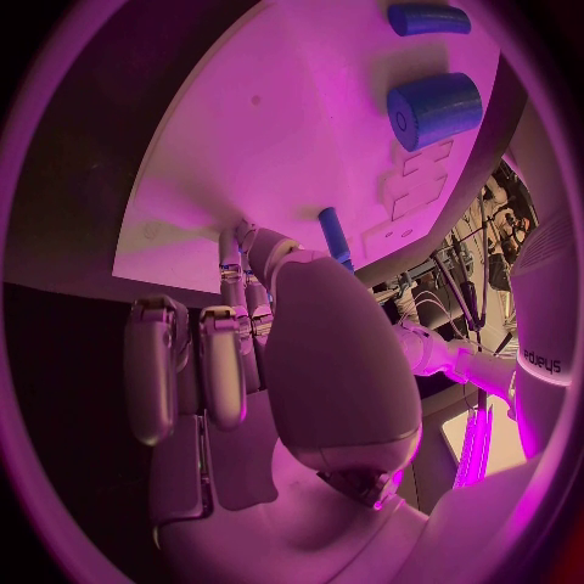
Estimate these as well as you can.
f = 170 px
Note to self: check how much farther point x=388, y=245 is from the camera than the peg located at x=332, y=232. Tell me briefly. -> How much farther point x=388, y=245 is than the peg located at x=332, y=232 from the camera: 14.0cm.
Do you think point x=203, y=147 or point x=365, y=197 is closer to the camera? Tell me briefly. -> In the depth comparison of point x=203, y=147 and point x=365, y=197, the closer one is point x=203, y=147.
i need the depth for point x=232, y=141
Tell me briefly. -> From where the picture was taken, point x=232, y=141 is about 7.6cm away.
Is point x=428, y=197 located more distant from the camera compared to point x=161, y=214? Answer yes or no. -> Yes.
